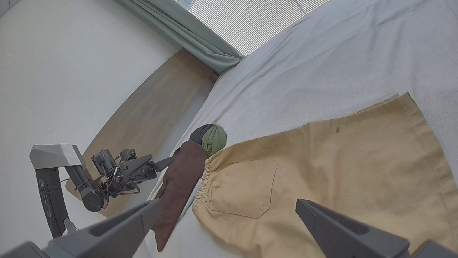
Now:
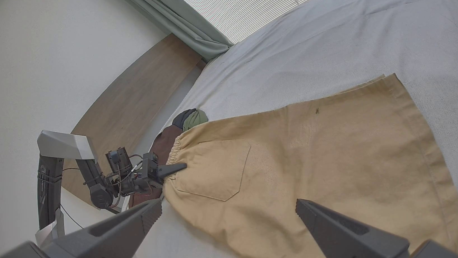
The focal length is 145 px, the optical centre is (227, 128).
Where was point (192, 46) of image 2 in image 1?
[204, 60]
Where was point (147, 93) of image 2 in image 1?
[162, 108]
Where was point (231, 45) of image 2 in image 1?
[242, 58]
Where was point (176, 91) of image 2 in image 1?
[190, 104]
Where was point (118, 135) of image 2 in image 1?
[135, 149]
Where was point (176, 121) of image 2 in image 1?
[194, 136]
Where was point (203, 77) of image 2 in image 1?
[216, 91]
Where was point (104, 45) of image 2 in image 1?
[118, 61]
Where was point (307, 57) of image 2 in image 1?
[323, 73]
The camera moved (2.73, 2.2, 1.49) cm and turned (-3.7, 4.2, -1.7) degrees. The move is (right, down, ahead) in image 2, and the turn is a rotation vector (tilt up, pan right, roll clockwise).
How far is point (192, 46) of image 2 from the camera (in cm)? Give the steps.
In image 1: (204, 60)
Lens distortion: too large to triangulate
Depth by eye: about 118.5 cm
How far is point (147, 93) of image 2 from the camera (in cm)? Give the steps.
In image 1: (162, 108)
Lens distortion: too large to triangulate
Depth by eye: about 97.0 cm
